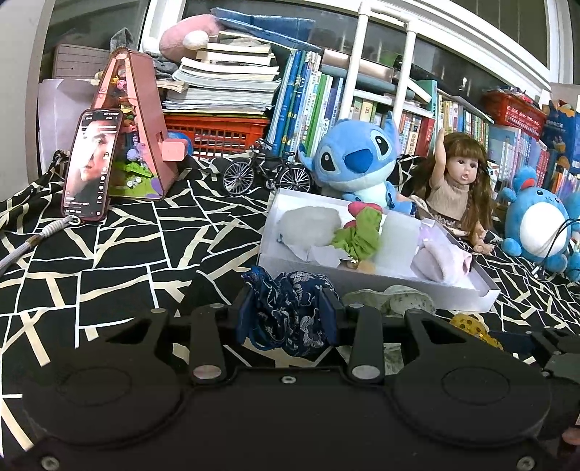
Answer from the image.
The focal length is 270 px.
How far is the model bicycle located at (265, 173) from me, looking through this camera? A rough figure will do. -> roughly 49 cm
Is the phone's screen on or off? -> The phone's screen is on.
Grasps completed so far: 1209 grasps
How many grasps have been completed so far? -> So far, 1209 grasps have been completed.
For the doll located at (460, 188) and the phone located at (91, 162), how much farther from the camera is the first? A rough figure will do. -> roughly 17 cm
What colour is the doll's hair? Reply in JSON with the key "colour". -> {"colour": "brown"}
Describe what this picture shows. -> A black gripper is in front of a patterned cloth surface with a tray of crumpled cloths, plush toys, a doll, a phone and a small bicycle, with many books behind them.
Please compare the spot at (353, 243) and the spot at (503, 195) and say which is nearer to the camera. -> the spot at (353, 243)
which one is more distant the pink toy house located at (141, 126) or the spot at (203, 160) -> the spot at (203, 160)
